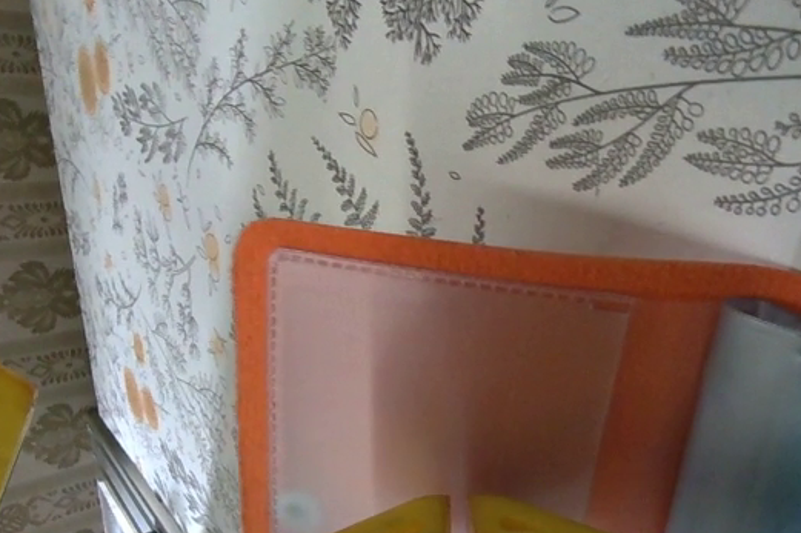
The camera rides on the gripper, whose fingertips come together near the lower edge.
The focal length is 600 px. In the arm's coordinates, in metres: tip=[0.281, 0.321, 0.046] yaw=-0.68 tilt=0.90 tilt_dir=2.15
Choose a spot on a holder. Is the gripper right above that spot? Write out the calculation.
Holder: pixel (448, 372)
Spot straight below the gripper: (524, 491)
Offset right in the picture ~ -0.009 m
Offset up in the picture ~ 0.021 m
Picture right, in the arm's axes = (cos(yaw), sin(yaw)) = (cos(-0.68), sin(-0.68)) = (0.778, -0.629)
Picture up, in the arm's axes = (-sin(yaw), cos(yaw)) = (0.629, 0.778)
Move = offset right * picture right + offset up * picture up = -0.009 * (0.778, -0.629) + 0.021 * (0.629, 0.778) = (0.006, 0.022) m
Goal = tip + move = (0.281, 0.321) + (0.006, 0.022) = (0.287, 0.343) m
Distance to move = sqrt(0.006**2 + 0.022**2) = 0.023 m
Lined up (within 0.02 m)? 0.023 >= 0.02, so no
